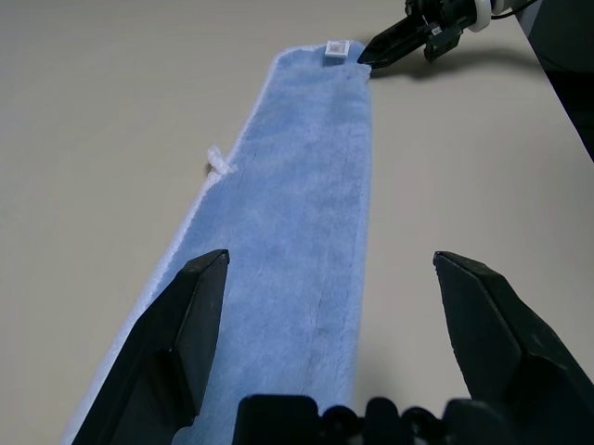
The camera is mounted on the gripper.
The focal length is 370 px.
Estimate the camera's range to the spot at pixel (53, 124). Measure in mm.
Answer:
353 millimetres
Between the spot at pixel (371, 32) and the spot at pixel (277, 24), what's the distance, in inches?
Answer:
5.2 inches
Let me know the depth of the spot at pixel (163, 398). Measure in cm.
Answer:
7.9 centimetres
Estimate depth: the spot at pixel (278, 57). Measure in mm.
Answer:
428 millimetres
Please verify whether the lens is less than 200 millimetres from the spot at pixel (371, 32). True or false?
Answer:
false
